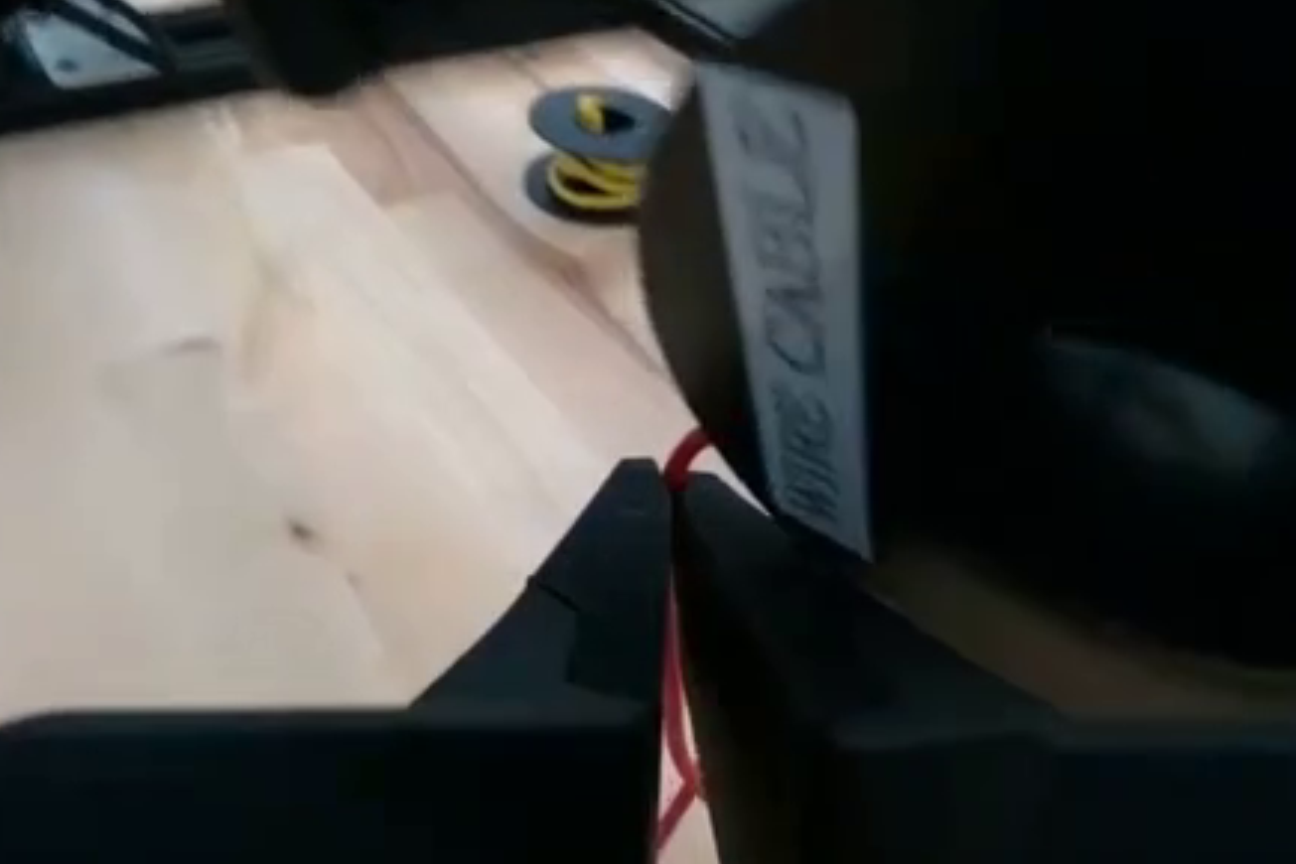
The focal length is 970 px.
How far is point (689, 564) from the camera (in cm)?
8.9
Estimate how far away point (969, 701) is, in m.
0.060
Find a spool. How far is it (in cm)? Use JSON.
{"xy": [597, 126], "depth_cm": 42.1}
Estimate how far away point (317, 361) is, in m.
0.339
